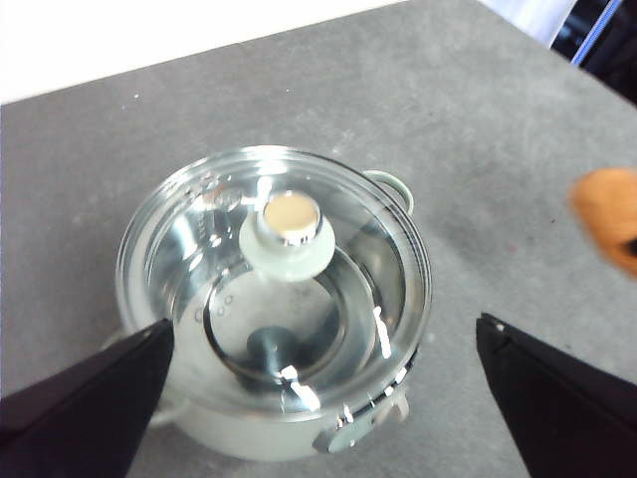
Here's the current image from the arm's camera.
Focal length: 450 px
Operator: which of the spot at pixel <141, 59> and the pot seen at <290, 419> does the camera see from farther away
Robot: spot at pixel <141, 59>
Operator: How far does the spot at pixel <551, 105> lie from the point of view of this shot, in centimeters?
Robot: 78.7
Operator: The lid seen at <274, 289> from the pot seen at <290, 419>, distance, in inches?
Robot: 7.8
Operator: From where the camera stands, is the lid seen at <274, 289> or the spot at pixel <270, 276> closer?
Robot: spot at pixel <270, 276>
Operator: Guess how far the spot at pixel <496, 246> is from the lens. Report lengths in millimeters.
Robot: 578
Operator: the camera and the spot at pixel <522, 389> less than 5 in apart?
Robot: Yes
